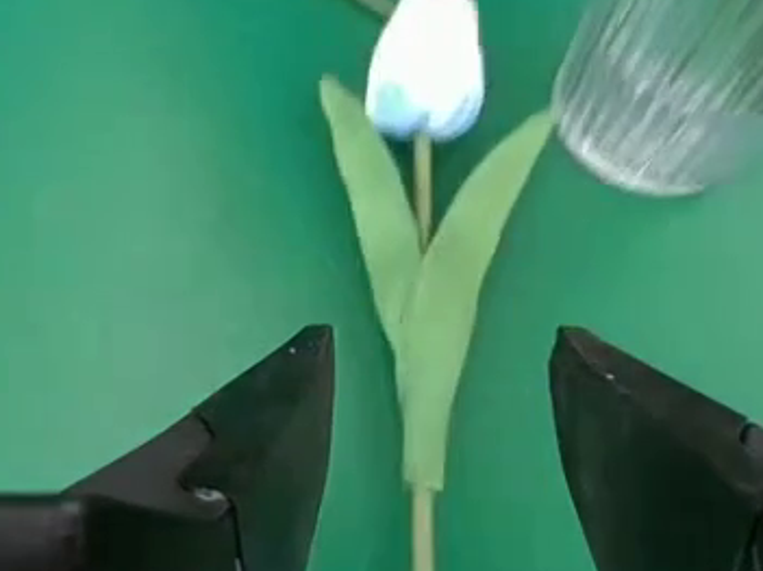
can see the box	No.
